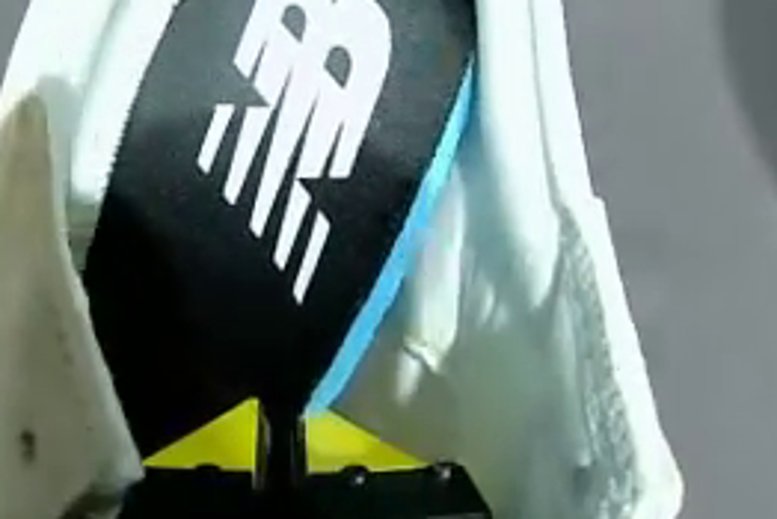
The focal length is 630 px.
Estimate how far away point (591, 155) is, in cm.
19.3
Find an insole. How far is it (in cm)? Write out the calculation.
Pixel: (303, 105)
Edges: (130, 120), (420, 233)
Size in the image = √((420 − 130)² + (233 − 120)²) = 311 px
Real size ≈ 5.4 cm
Depth = focal length × real size ÷ size in the image = 630 × 5.4 ÷ 311 = 10.9 cm
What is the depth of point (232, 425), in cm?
10.3
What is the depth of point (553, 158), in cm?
8.5
